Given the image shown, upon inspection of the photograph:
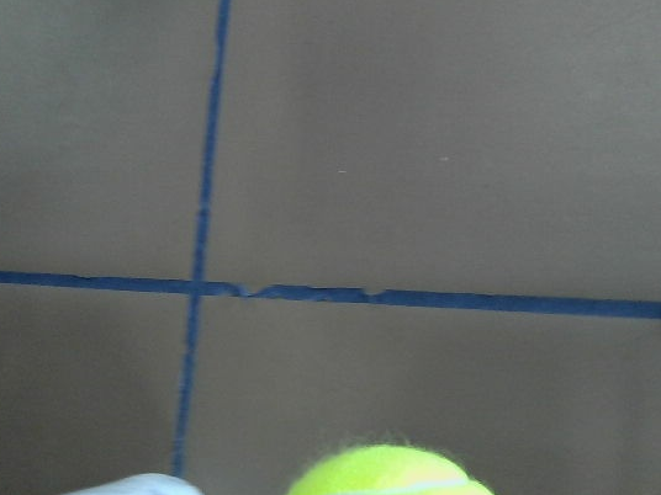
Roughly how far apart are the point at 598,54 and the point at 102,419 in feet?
1.323

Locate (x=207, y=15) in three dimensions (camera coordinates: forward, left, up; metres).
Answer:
(0.438, 0.094, 0.178)

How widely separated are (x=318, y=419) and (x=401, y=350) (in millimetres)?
67

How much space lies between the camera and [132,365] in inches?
15.58

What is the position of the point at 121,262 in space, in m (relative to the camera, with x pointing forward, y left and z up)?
(0.415, 0.151, -0.011)

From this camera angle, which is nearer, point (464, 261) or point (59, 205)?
point (464, 261)

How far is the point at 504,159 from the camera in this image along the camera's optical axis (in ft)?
1.164

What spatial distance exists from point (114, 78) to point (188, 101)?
72 mm

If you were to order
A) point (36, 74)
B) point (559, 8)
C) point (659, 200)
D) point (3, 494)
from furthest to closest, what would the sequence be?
point (36, 74) → point (3, 494) → point (559, 8) → point (659, 200)

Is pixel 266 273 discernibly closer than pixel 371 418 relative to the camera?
No

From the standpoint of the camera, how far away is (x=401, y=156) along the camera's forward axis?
0.374m

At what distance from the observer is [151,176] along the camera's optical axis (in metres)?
0.423

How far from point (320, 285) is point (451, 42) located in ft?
0.604

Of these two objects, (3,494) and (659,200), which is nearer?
(659,200)

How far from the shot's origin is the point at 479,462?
0.324 metres

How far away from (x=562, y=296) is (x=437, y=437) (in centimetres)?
11.0

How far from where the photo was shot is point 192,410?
377mm

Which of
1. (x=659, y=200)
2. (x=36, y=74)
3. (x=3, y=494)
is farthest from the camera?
(x=36, y=74)

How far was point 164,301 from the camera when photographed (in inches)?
15.71

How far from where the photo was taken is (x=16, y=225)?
447 mm

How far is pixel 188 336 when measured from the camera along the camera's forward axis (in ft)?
1.275

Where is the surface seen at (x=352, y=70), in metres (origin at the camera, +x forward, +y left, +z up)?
(0.396, -0.015, 0.123)

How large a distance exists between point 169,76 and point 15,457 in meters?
0.299
